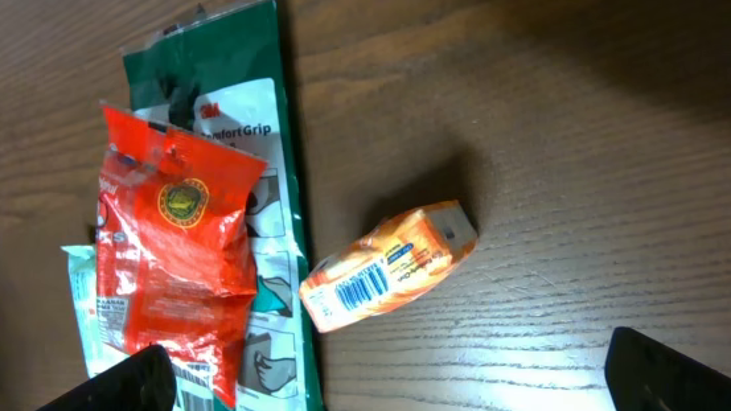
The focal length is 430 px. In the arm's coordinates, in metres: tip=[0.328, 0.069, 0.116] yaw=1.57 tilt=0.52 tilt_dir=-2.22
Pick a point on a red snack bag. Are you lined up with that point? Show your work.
Red snack bag: at (176, 261)
Going straight down, the gripper lands at: (488, 260)
Error right in the picture: about -0.155 m
Error up in the picture: about -0.006 m
Picture right, in the arm's axes = (cos(yaw), sin(yaw)) = (cos(1.57), sin(1.57)) = (0.001, 1.000)
Picture up, in the arm's axes = (-sin(yaw), cos(yaw)) = (-1.000, 0.001)
Move = error right * picture right + error up * picture up = -0.155 * (0.001, 1.000) + (-0.006) * (-1.000, 0.001) = (0.006, -0.155) m
Target = tip + move = (0.328, 0.069) + (0.006, -0.155) = (0.334, -0.086) m
Length of the move = sqrt(0.006^2 + (-0.155)^2) = 0.155 m
Lined up (within 0.02 m)? 0.155 >= 0.02, so no
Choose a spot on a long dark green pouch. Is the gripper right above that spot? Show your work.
Long dark green pouch: at (205, 72)
Going straight down, the gripper lands at: (488, 260)
Error right in the picture: about -0.167 m
Error up in the picture: about 0.100 m
Picture right, in the arm's axes = (cos(yaw), sin(yaw)) = (cos(1.57), sin(1.57)) = (0.001, 1.000)
Picture up, in the arm's axes = (-sin(yaw), cos(yaw)) = (-1.000, 0.001)
Move = error right * picture right + error up * picture up = -0.167 * (0.001, 1.000) + 0.100 * (-1.000, 0.001) = (-0.100, -0.167) m
Target = tip + move = (0.328, 0.069) + (-0.100, -0.167) = (0.228, -0.098) m
Length of the move = sqrt((-0.100)^2 + (-0.167)^2) = 0.195 m
Lined up (within 0.02 m)? 0.195 >= 0.02, so no
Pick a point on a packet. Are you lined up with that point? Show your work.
Packet: at (370, 279)
Going straight down, the gripper lands at: (488, 260)
Error right in the picture: about -0.038 m
Error up in the picture: about -0.001 m
Picture right, in the arm's axes = (cos(yaw), sin(yaw)) = (cos(1.57), sin(1.57)) = (0.001, 1.000)
Picture up, in the arm's axes = (-sin(yaw), cos(yaw)) = (-1.000, 0.001)
Move = error right * picture right + error up * picture up = -0.038 * (0.001, 1.000) + (-0.001) * (-1.000, 0.001) = (0.001, -0.038) m
Target = tip + move = (0.328, 0.069) + (0.001, -0.038) = (0.329, 0.031) m
Length of the move = sqrt(0.001^2 + (-0.038)^2) = 0.038 m
Lined up (within 0.02 m)? 0.038 >= 0.02, so no
